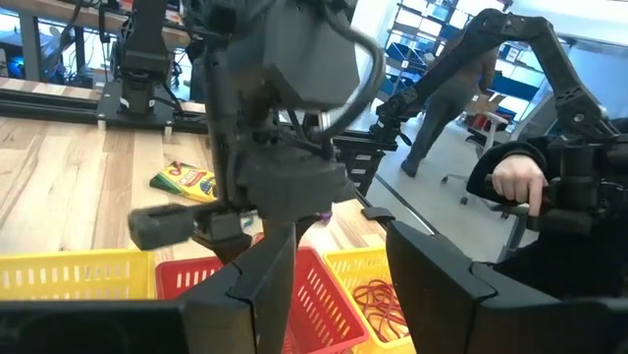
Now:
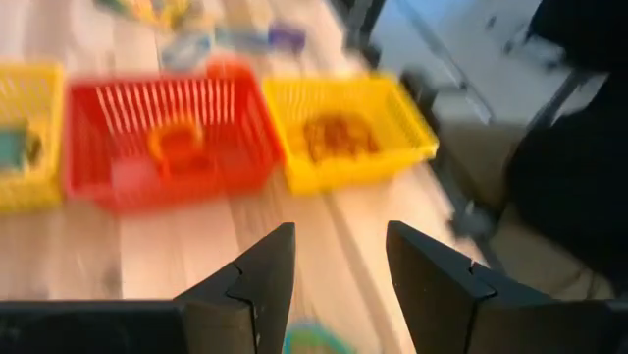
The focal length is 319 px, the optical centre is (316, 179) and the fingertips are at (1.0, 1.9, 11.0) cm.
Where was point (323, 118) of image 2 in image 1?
[370, 284]
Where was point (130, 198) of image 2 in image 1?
out of view
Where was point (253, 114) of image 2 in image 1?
[316, 286]
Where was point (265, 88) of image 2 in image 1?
[328, 262]
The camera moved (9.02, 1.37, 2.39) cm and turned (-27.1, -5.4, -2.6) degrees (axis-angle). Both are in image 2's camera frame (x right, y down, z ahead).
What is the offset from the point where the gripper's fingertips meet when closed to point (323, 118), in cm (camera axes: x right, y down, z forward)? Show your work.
Match in image 1: (370, 284)
Lens distortion: small
With the camera's turn undone = (370, 284) rotated by (27.1, 5.4, 2.6) degrees = (398, 133)
Parallax in x = 398 - 323 = 75 px
Pixels from centre = 398 - 316 = 82 px
Depth = (focal length * move right - pixels from centre * move ahead) / parallax = (319 * 9.02 - 82 * 2.39) / 75 = (2877.38 - 195.98) / 75 = 2681.4 / 75 = 35.8 cm
Right of the camera = (x - centre x) * depth / focal length = (323 - 316) * 35.8 / 319 = 0.8 cm
Down from the camera = (y - centre y) * depth / focal length = (118 - 179) * 35.8 / 319 = -6.8 cm
From the fingertips = (right, down, depth) - fingertips = (0.8, -6.8, 35.8) - (1.0, 1.9, 11.0) = (-0.2, -8.7, 24.8) cm
Between the fingers? no
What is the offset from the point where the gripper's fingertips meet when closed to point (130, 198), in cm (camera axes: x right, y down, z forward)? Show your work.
Match in image 1: out of view, so can't triangulate
Estimated depth ≈ 22.9 cm
Right of the camera ≈ -13.5 cm
Down from the camera ≈ 1.3 cm
From the fingertips = (right, down, depth) - fingertips = (-13.5, 1.3, 22.9) - (1.0, 1.9, 11.0) = (-14.5, -0.6, 11.9) cm
Between the fingers? no
